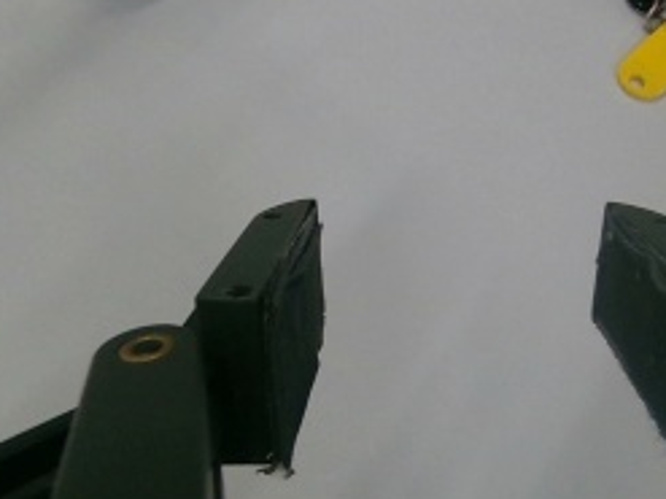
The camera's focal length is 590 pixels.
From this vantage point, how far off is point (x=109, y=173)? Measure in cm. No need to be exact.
22 centimetres, roughly.

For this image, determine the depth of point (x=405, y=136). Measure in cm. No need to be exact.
About 22 centimetres from the camera.

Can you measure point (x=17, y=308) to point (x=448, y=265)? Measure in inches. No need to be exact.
Best guess: 6 inches.

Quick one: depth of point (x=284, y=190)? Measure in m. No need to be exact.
Looks like 0.22 metres.

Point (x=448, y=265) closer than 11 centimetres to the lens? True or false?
False

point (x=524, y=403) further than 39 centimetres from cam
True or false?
False

